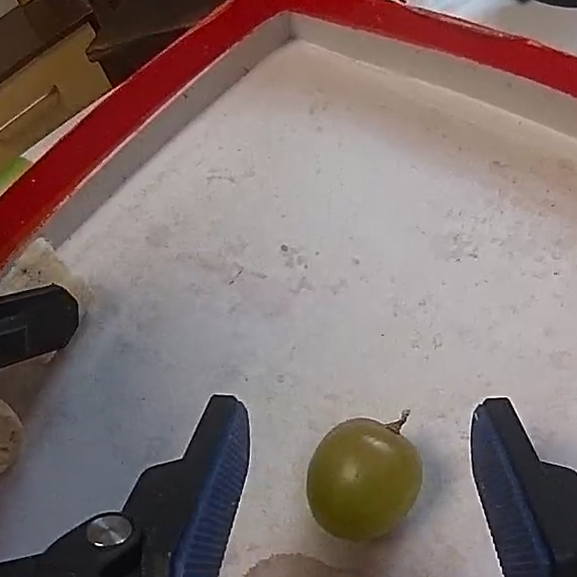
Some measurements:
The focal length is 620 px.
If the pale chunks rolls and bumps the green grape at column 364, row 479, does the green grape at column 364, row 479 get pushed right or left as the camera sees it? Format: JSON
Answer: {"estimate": "right"}
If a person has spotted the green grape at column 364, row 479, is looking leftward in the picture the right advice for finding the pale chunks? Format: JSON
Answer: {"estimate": "yes"}
